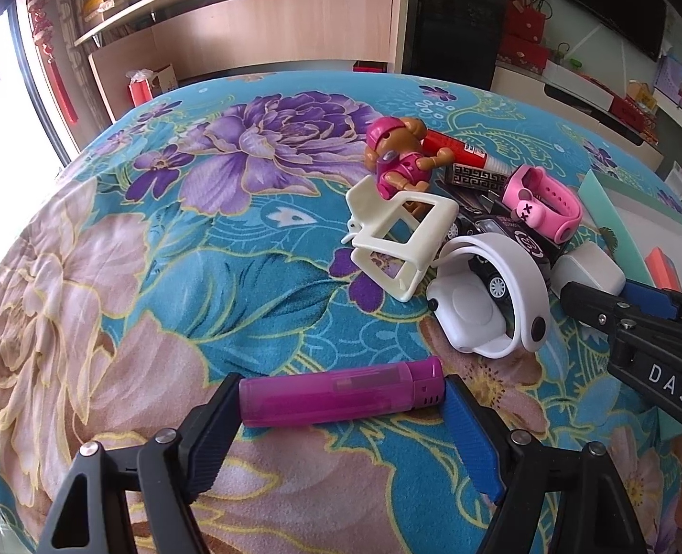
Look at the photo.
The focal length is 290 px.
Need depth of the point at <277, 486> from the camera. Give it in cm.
8.8 cm.

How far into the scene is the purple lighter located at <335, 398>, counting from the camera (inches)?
3.9 in.

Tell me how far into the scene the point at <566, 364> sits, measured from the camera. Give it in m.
0.115 m, roughly.

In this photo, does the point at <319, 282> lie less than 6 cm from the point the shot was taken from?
No.

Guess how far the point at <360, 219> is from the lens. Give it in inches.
The camera is 5.3 in from the point at <360, 219>.

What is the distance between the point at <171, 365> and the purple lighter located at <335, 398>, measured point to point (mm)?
roughly 78 mm

